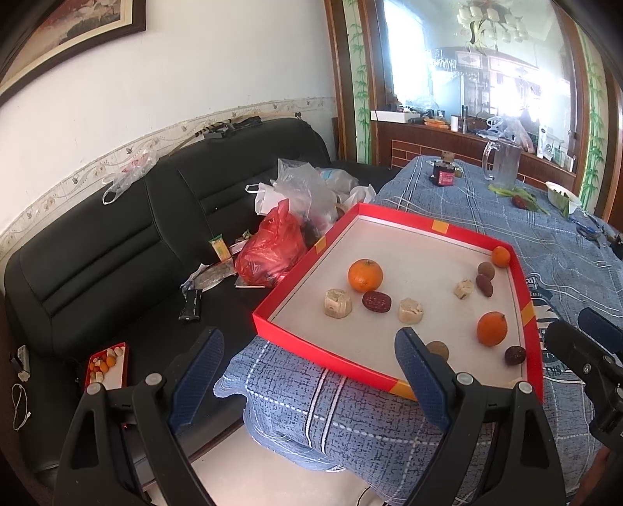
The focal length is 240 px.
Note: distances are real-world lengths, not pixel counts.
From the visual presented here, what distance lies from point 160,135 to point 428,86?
3.62 metres

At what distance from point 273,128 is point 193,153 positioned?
45.3 centimetres

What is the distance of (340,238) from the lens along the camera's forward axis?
319 mm

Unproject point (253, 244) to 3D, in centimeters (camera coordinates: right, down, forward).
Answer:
(-16.4, -5.6, 69.7)

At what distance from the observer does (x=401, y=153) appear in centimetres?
117.5

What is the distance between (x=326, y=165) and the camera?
51.47 inches

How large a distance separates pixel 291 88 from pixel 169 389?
1638 mm

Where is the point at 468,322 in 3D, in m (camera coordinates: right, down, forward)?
(0.158, 0.058, 0.196)

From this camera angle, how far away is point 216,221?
903 mm

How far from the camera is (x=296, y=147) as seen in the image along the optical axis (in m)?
1.16

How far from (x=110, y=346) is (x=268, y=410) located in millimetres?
780

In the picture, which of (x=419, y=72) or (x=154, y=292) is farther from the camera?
(x=419, y=72)

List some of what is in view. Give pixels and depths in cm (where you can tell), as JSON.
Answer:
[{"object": "black sofa", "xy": [97, 253]}, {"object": "red tray", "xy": [386, 380], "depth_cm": 14.1}]

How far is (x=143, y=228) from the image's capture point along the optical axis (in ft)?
2.37

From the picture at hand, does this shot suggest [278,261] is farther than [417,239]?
Yes

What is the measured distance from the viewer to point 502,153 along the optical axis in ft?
1.38

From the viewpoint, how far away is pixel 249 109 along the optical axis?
43.60 inches

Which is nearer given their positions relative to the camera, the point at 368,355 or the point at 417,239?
the point at 368,355
